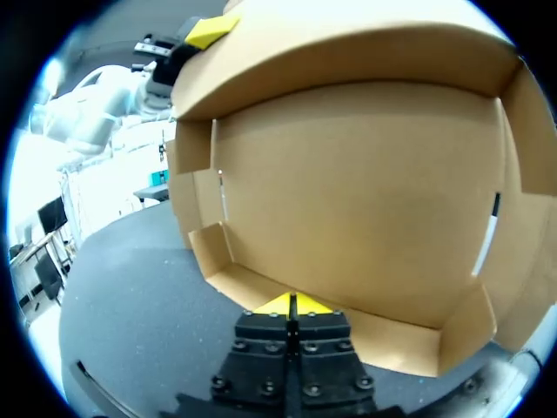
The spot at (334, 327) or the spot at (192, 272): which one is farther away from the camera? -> It would be the spot at (192, 272).
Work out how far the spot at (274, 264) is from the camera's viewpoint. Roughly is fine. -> About 14 centimeters from the camera.
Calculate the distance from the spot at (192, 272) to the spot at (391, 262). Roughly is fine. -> Just about 17 centimeters.
